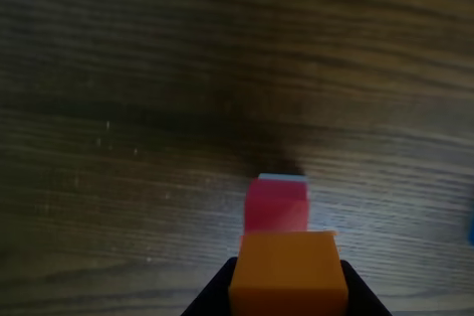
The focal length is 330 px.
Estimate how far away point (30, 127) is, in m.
0.17
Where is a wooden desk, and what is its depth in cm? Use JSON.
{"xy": [121, 99], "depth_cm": 17.1}
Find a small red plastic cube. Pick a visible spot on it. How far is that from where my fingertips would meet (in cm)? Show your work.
Where the fingertips would meet: pixel (284, 280), depth ≈ 9.6 cm
Small red plastic cube: pixel (276, 204), depth ≈ 13.0 cm
Ahead = object depth − fingertip depth = 13.0 − 9.6 = 3.4 cm
Right of the fingertips ≈ -0.3 cm
Down from the fingertips ≈ -1.8 cm
Total distance = √(ahead² + right² + down²) = √(3.4² + (-0.3)² + (-1.8)²) = 3.9 cm
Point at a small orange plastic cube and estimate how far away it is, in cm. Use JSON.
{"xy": [288, 285], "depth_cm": 7.2}
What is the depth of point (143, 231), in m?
0.19
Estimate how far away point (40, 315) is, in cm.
20.0
